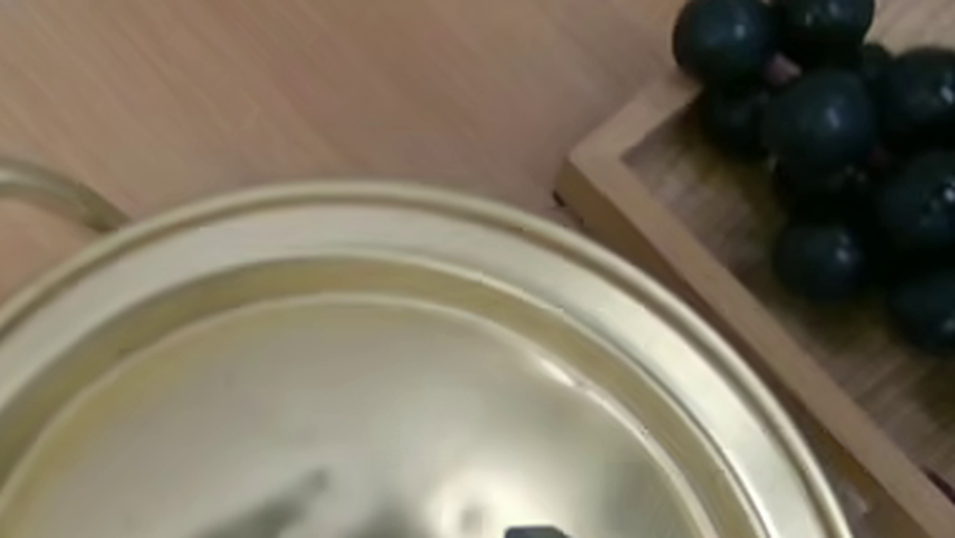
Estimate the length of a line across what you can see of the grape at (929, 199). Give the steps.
True size ~ 1.9 cm
Edges: (912, 156), (949, 248)
Size in pixels = sqrt((949 - 912)**2 + (248 - 156)**2) = 99 px
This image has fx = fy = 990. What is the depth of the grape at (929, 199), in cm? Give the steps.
Distance = focal length * true size / size in pixels = 990 * 1.9 / 99 = 19.0 cm
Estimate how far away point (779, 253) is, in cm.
20.5
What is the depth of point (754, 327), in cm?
20.7
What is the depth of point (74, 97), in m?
0.260
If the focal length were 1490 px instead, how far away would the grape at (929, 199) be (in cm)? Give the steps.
Distance = focal length * true size / size in pixels = 1490 * 1.9 / 99 = 28.6 cm
